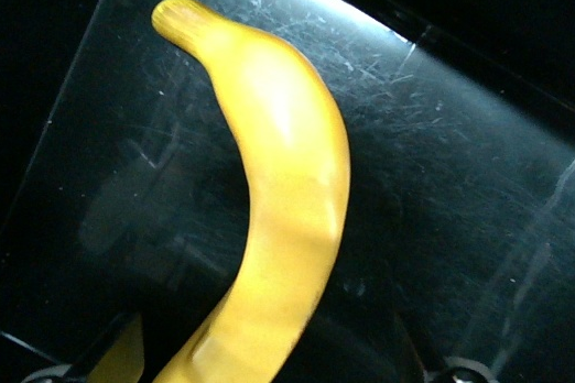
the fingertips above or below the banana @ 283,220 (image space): Below
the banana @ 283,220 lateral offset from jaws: Right by 0.6 centimeters
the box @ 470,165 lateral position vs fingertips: Right by 8.0 centimeters
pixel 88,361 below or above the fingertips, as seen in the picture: Below
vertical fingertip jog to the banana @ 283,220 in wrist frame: Up by 4.3 centimeters
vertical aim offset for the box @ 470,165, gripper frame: Up by 5.9 centimeters
